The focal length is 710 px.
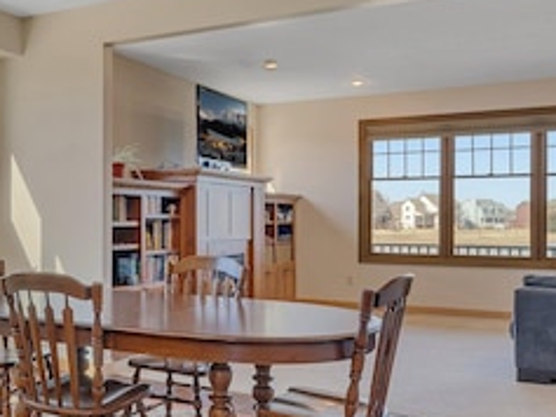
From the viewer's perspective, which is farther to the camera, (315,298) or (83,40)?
(315,298)

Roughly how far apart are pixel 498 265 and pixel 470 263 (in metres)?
0.28

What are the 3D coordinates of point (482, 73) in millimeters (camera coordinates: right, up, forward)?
(2013, 1393, 7945)

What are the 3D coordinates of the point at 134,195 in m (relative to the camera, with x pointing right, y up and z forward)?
(-1.18, 0.11, 5.67)

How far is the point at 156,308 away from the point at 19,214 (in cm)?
251

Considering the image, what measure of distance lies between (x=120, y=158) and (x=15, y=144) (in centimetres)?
100

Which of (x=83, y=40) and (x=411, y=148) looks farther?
(x=411, y=148)

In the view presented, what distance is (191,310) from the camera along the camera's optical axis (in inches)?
118

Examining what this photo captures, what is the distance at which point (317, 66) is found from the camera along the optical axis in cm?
717

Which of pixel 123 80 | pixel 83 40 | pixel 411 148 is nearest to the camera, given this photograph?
pixel 83 40

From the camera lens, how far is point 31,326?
96.5 inches

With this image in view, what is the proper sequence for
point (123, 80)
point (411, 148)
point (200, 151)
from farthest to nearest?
1. point (411, 148)
2. point (200, 151)
3. point (123, 80)

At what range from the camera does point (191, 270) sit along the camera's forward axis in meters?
3.79

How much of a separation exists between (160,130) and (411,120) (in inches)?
133

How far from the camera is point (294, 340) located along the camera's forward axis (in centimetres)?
238

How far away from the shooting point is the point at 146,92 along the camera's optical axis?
6.70m

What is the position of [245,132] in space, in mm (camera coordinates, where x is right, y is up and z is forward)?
(-453, 946, 8904)

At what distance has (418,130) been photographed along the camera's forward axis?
353 inches

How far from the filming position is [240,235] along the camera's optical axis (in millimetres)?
7180

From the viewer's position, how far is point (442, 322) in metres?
8.18

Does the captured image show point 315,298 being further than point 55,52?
Yes

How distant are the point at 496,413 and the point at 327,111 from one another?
17.9 feet

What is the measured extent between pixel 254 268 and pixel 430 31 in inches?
113
